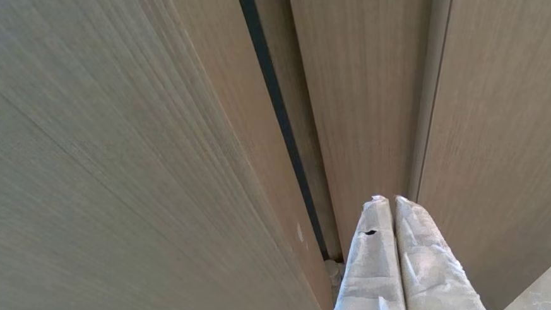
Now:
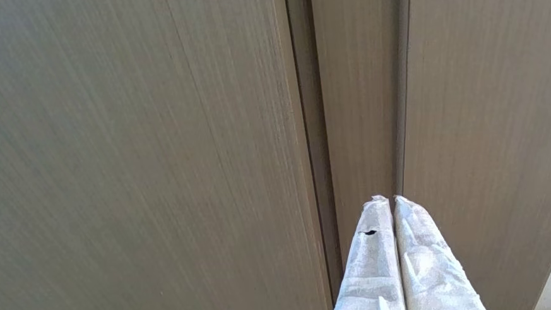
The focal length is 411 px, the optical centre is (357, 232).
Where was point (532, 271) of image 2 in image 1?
out of view
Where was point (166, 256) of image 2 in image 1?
[54, 272]
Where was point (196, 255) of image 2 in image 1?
[102, 268]
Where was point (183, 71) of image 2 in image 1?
out of view
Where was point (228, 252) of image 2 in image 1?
[152, 262]
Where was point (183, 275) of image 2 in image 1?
[95, 286]
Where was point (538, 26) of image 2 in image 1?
out of view
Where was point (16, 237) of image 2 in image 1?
out of view
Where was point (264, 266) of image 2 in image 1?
[214, 270]
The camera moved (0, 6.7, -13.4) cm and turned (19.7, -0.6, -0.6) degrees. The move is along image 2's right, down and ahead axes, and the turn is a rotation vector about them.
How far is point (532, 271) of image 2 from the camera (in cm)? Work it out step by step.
Same point in image 1: out of view, so can't triangulate
Estimated depth ~ 47.6 cm
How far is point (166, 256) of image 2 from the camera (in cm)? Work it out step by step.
Same point in image 1: (54, 272)
Lens distortion: small
Corrected for the turn = (54, 272) rotated by (-19.7, 0.6, 0.6) degrees = (30, 421)
Shift in y = 421 - 256 = 165 px
Pixels from centre = 421 - 232 = 189 px
Depth = (focal length * move down - pixels from centre * move ahead) / shift = (411 * 6.7 - 189 * (-13.4)) / 165 = (2753.7 - (-2532.6)) / 165 = 5286.3 / 165 = 32.0 cm
